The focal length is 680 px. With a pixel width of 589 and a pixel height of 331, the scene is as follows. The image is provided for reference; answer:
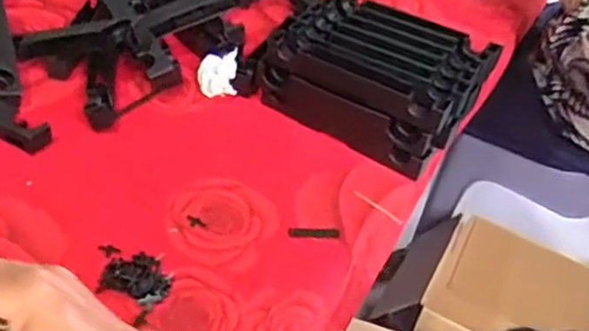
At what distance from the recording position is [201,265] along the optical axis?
1.934ft

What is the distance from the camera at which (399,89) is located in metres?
0.70

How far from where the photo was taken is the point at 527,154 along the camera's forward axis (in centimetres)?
108.5

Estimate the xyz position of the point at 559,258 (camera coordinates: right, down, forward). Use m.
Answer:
(0.421, 0.149, 1.164)

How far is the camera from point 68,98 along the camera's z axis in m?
0.74

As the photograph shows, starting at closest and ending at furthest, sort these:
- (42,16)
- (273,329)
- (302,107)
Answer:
(273,329), (302,107), (42,16)

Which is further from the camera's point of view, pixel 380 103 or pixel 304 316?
pixel 380 103

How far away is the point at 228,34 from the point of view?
34.05 inches

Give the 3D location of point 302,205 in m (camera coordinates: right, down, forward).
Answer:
(0.007, 0.038, 0.655)

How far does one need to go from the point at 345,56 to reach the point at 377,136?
91 millimetres

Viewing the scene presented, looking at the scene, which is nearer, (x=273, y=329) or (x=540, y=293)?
(x=273, y=329)

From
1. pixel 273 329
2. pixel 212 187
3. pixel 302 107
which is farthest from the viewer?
pixel 302 107

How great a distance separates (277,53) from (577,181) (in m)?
0.57

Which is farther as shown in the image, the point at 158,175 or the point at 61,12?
the point at 61,12

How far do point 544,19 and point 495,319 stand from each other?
50.6 cm

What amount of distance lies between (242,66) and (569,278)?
686 mm

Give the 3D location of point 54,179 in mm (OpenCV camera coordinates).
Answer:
(-235, 14, 644)

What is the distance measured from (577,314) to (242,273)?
79.8 cm

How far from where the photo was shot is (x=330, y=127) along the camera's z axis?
74.6 centimetres

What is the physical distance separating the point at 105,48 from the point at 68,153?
0.479ft

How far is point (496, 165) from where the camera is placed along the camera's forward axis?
1.13m

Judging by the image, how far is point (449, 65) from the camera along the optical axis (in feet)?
2.42

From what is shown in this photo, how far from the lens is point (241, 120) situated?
770 millimetres
